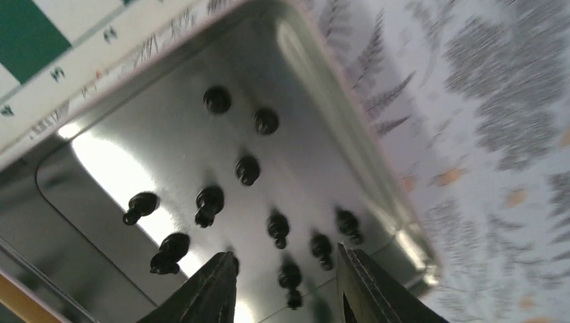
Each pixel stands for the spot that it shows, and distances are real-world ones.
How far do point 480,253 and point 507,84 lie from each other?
5.23 inches

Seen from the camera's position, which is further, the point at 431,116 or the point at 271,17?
the point at 431,116

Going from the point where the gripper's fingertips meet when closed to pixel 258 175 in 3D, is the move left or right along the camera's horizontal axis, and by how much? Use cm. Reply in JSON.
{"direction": "left", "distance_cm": 1.9}

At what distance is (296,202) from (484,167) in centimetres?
14.2

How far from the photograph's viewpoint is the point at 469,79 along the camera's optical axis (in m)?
0.190

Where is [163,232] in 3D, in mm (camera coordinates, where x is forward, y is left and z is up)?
(192, 82, -46)

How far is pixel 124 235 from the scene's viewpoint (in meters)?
0.190

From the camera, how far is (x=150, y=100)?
0.168m

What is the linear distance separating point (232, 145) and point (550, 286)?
0.300 metres

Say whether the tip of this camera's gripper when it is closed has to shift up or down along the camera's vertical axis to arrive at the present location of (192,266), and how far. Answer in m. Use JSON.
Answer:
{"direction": "down", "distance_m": 0.038}

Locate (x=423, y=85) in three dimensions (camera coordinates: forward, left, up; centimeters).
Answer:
(18.8, -9.0, 5.2)

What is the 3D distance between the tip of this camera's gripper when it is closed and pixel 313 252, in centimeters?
11.2

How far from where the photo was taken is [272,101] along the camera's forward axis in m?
0.176

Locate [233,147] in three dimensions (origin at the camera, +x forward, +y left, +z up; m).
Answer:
(0.181, 0.033, 0.010)

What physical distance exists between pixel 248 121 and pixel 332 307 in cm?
15.9

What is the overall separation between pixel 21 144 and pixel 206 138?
0.355 ft

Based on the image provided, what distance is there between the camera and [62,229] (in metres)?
0.183

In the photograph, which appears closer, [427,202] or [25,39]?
[25,39]

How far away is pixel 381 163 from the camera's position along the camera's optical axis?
200mm

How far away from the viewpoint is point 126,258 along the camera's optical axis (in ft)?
0.637

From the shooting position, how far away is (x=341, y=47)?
17.5 centimetres

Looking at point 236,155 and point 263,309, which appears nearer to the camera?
point 236,155

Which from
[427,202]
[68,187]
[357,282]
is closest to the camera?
[357,282]

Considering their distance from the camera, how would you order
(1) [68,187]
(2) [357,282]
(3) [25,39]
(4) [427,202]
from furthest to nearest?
1. (4) [427,202]
2. (1) [68,187]
3. (3) [25,39]
4. (2) [357,282]

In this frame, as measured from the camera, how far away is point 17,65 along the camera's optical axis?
0.514 ft

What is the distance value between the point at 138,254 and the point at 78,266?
0.129ft

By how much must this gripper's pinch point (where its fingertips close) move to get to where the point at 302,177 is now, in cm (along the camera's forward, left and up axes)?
(9.7, -0.9, 2.5)
